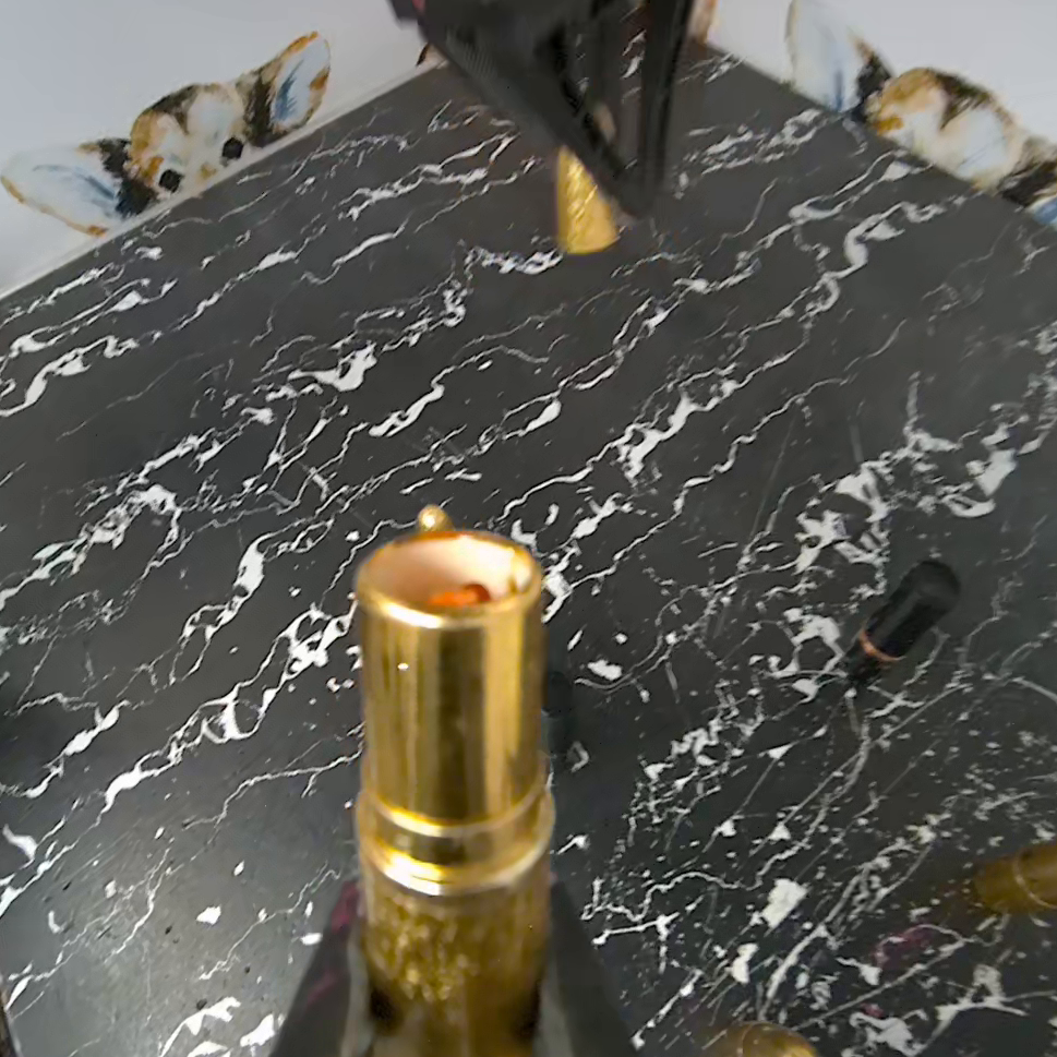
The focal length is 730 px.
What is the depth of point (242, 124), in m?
0.668
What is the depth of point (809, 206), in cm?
51.0
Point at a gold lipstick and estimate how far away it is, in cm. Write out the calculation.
Position in the image: (457, 812)
Edges: (357, 825), (551, 824)
Size in pixels = √((551 − 357)² + (825 − 824)²) = 194 px
Physical size ≈ 1.8 cm
Distance = focal length × physical size ÷ size in pixels = 730 × 1.8 ÷ 194 = 6.8 cm
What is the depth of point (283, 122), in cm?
68.8
